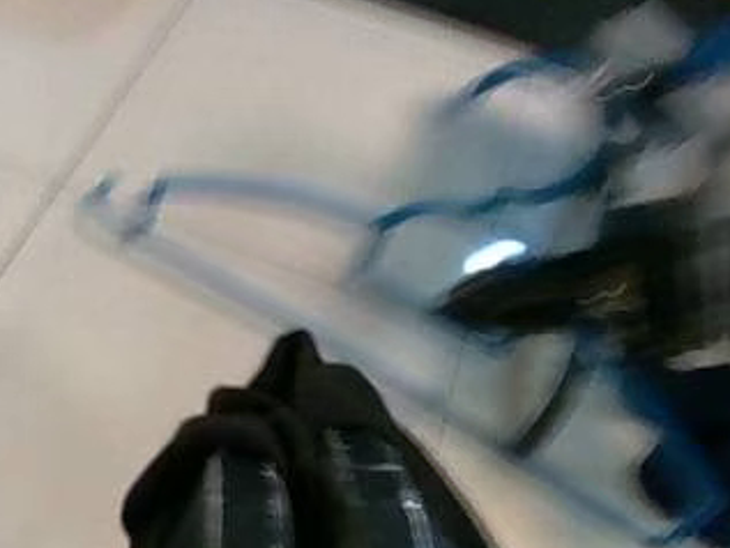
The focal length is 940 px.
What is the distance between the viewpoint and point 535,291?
0.410 meters

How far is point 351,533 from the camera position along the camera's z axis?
0.077 m

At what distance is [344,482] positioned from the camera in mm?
83

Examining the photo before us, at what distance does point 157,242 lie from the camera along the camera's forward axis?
1218 millimetres

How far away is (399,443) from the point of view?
95mm

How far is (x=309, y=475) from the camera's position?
86 millimetres

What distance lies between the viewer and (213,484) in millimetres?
79

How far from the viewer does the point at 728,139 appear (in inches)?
38.45

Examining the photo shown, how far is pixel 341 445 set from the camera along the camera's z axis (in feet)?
0.295
